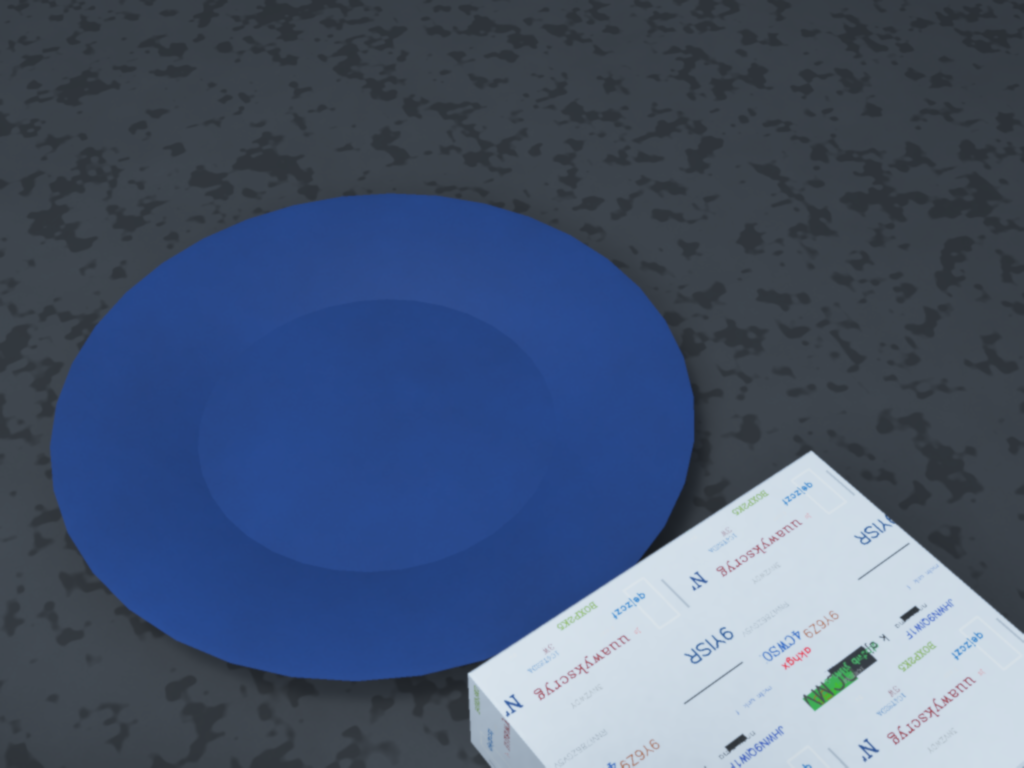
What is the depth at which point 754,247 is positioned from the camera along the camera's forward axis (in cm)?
53.0

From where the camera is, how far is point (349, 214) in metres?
0.521

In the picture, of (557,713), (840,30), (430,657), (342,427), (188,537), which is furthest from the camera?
(840,30)

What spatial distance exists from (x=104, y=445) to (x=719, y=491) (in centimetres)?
19.5

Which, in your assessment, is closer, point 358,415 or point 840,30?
point 358,415

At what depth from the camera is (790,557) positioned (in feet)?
1.280

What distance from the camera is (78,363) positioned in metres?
0.469

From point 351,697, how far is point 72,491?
109 millimetres

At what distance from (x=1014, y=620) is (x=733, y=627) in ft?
0.331

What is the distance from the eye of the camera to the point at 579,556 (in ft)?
1.379

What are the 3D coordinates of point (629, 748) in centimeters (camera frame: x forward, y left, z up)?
(35.2, -2.9, -9.0)

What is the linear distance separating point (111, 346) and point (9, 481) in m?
0.055

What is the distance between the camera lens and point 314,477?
45.2 cm

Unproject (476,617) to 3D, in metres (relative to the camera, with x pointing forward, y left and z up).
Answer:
(0.406, 0.010, -0.066)

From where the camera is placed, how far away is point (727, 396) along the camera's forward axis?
480 mm

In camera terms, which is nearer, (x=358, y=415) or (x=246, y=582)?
(x=246, y=582)

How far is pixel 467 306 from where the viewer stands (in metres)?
0.502
